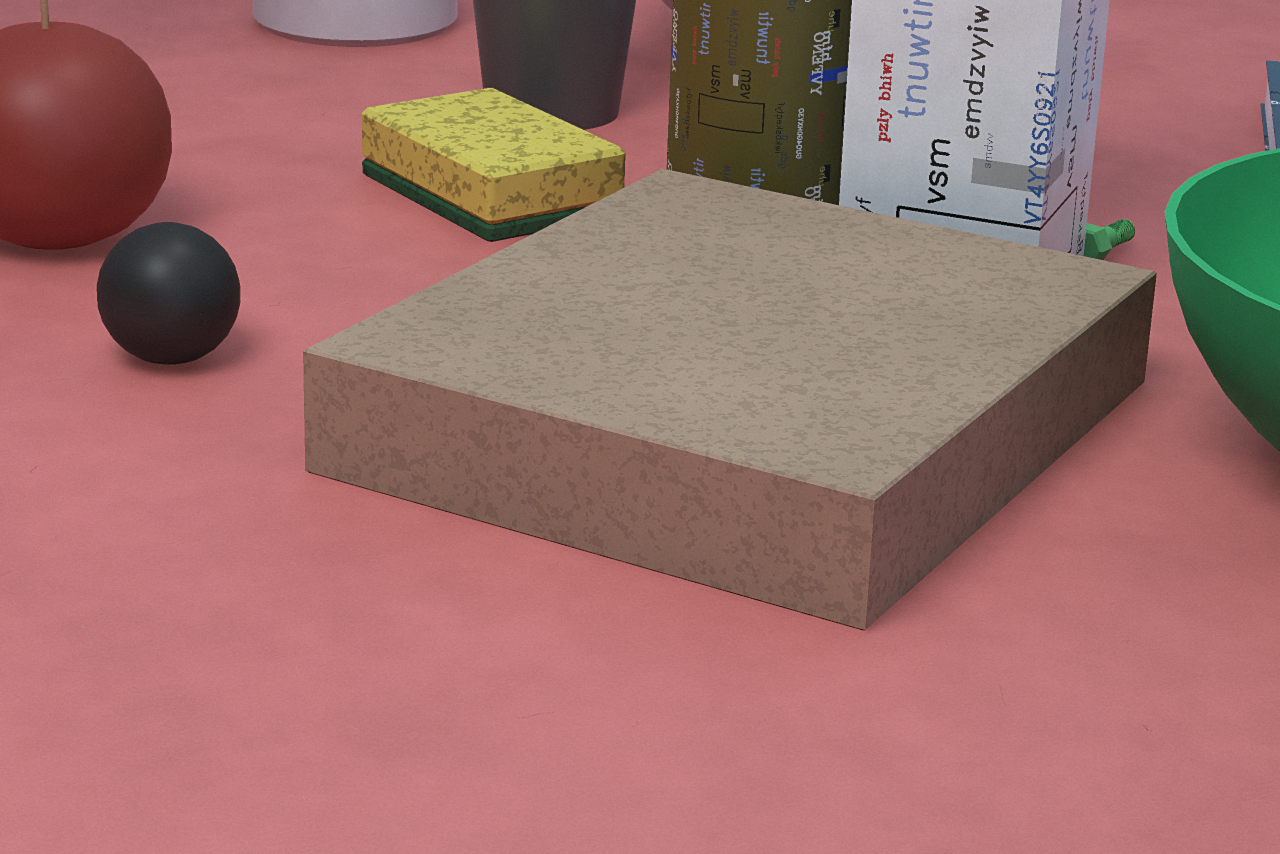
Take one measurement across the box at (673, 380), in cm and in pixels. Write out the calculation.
Actual size ≈ 19.7 cm
Edges: (368, 317), (1055, 460)
Apparent size = √((1055 - 368)² + (460 - 317)²) = 702 px
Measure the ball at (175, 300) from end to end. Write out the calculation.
Actual size ≈ 4.2 cm
Edges: (118, 243), (218, 343)
Apparent size = √((218 - 118)² + (343 - 243)²) = 141 px
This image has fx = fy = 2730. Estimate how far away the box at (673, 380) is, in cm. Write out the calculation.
Distance from the camera = focal length · actual size / apparent size = 2730 · 19.7 / 702 = 76.6 cm
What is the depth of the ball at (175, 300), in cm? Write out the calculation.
Distance from the camera = focal length · actual size / apparent size = 2730 · 4.2 / 141 = 81.3 cm
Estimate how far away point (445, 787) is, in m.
0.604
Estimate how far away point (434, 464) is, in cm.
73.1
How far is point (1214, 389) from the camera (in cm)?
83.4
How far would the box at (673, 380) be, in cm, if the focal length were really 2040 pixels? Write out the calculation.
Distance from the camera = focal length · actual size / apparent size = 2040 · 19.7 / 702 = 57.2 cm
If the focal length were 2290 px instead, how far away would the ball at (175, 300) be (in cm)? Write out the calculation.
Distance from the camera = focal length · actual size / apparent size = 2290 · 4.2 / 141 = 68.2 cm
